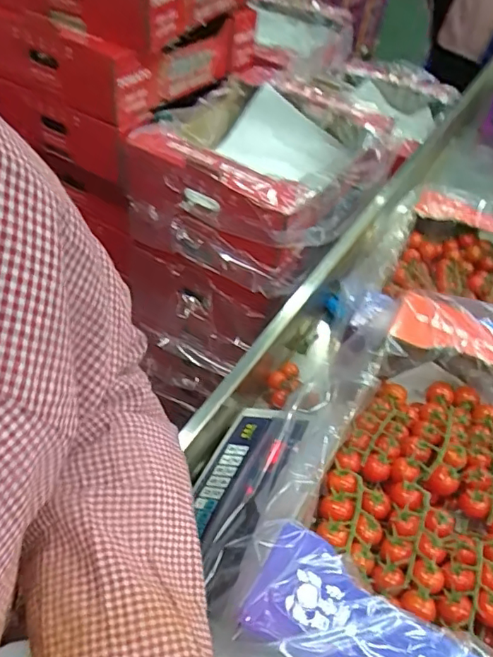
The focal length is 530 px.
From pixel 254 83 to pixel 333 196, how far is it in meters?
0.360

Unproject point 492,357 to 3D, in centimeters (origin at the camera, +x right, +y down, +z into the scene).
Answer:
(24.6, 3.0, 54.4)

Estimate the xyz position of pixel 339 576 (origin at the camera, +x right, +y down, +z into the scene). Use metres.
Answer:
(0.065, 0.173, 0.356)

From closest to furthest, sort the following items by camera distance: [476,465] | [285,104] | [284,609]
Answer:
[284,609]
[476,465]
[285,104]

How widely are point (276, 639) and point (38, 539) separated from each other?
0.162m

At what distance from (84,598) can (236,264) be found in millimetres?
638

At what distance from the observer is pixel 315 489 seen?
1.410ft

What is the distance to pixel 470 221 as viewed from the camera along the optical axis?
3.116 ft

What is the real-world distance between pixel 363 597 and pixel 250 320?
64.9cm

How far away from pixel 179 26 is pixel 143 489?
2.585ft

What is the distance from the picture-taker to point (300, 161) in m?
1.097

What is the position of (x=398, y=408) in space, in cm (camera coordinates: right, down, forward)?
(15.1, 8.1, 53.2)

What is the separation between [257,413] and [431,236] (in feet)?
1.655

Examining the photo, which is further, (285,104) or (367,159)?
(285,104)

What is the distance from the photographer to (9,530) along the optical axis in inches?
8.92

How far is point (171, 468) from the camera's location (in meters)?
0.345

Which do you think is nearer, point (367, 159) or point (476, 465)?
point (476, 465)

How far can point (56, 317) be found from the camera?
0.235m

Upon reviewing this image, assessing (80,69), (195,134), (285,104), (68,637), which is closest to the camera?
(68,637)

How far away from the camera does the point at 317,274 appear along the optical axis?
2.712 feet

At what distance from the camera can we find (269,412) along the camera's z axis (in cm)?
64.8

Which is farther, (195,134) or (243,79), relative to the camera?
(243,79)

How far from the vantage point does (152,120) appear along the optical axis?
92.5 centimetres
